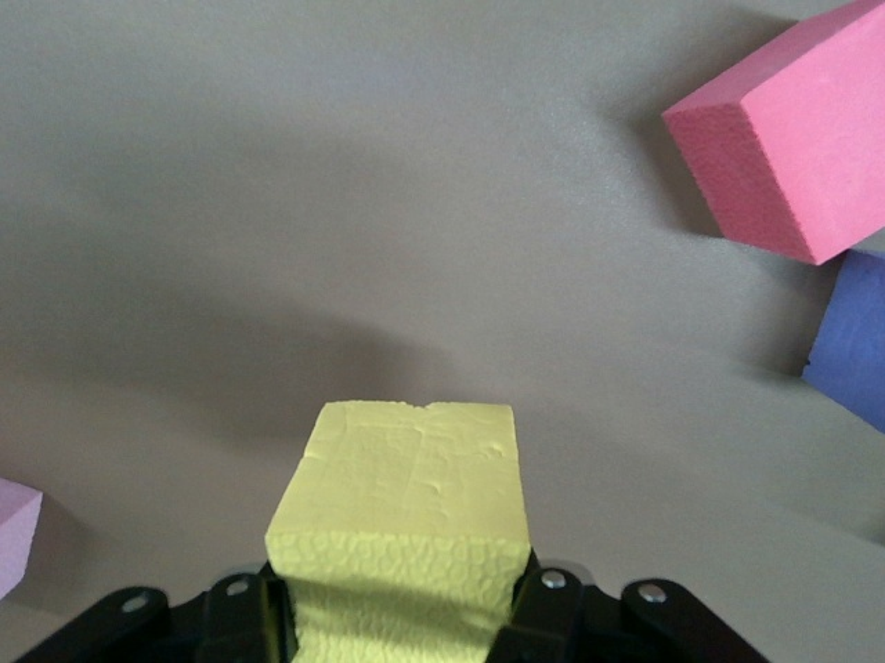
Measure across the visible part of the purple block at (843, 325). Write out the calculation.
Actual span ≈ 6.2 cm
Edge pixels: (843, 261), (843, 406)
Span in the image = 406 - 261 = 145 px
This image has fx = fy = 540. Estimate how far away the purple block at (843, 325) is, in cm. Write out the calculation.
Depth = focal length × actual span / span in the image = 540 × 6.2 / 145 = 23.1 cm
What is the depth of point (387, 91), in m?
0.206
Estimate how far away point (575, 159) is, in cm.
21.4
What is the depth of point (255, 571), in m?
0.121
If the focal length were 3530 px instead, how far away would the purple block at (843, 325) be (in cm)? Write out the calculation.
Depth = focal length × actual span / span in the image = 3530 × 6.2 / 145 = 150.9 cm
